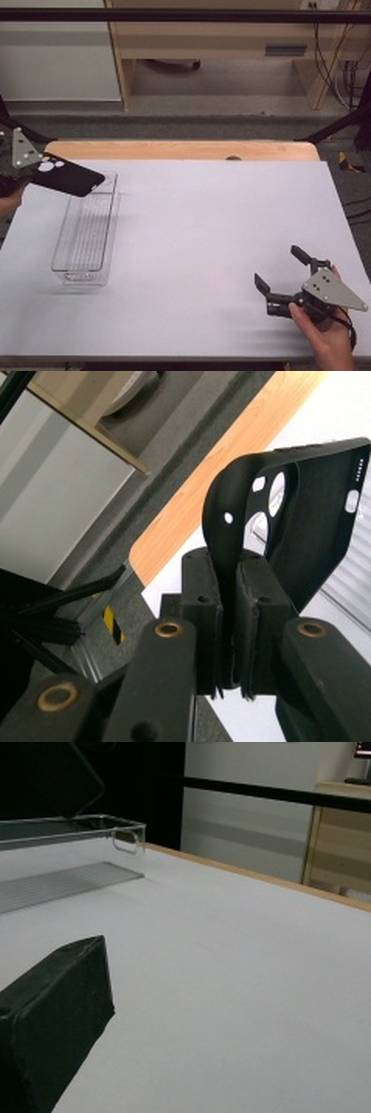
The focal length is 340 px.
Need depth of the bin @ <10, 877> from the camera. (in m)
0.365 metres

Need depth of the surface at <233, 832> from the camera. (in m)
1.678 metres

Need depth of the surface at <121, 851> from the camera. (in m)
0.458 metres

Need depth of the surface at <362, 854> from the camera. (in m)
1.312 metres

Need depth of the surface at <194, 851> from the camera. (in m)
1.897 metres

